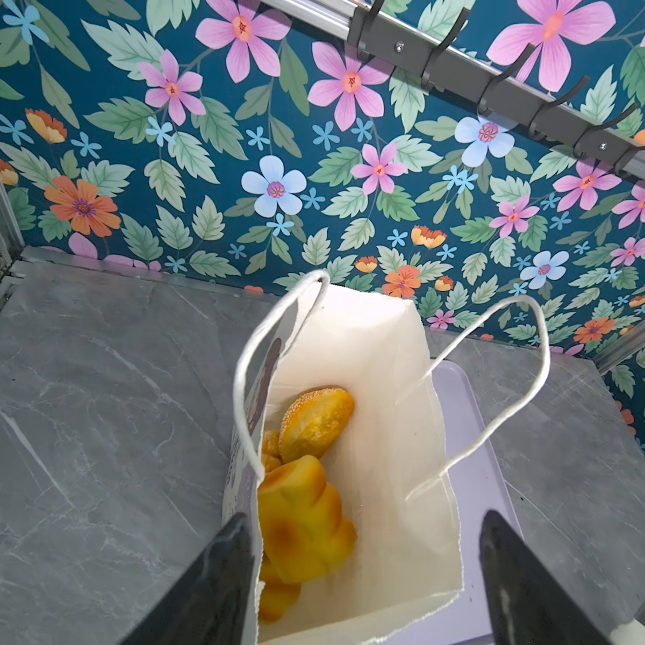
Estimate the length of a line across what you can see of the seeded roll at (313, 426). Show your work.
Actual span ≈ 5.9 cm
Edges: (288, 408), (334, 441)
Span in the image = √((334 − 288)² + (441 − 408)²) = 57 px
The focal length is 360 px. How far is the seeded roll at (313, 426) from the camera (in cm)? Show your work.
Depth = focal length × actual span ÷ span in the image = 360 × 5.9 ÷ 57 = 37.3 cm
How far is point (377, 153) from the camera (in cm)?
48.8
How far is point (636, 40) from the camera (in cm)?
41.1
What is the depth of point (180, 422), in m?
0.45
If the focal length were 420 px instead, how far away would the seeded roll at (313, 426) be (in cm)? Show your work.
Depth = focal length × actual span ÷ span in the image = 420 × 5.9 ÷ 57 = 43.5 cm
